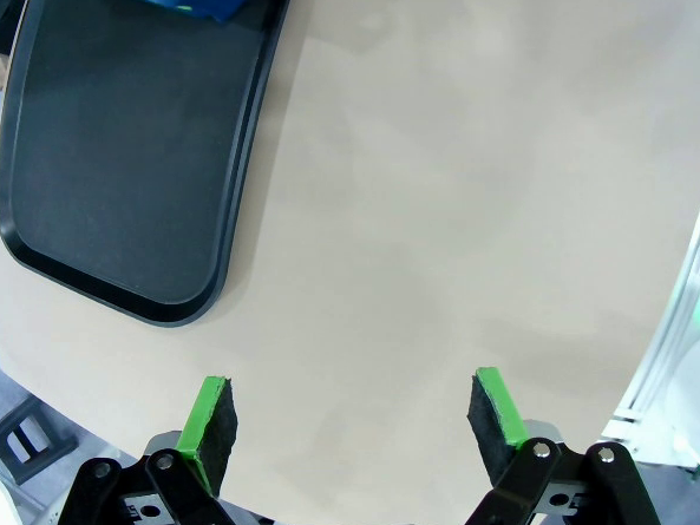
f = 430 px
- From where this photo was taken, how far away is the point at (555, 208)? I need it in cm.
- approximately 24.7 cm
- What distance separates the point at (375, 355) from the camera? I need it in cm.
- approximately 28.7 cm
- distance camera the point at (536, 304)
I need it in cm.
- approximately 26.2 cm
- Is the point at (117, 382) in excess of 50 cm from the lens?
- no
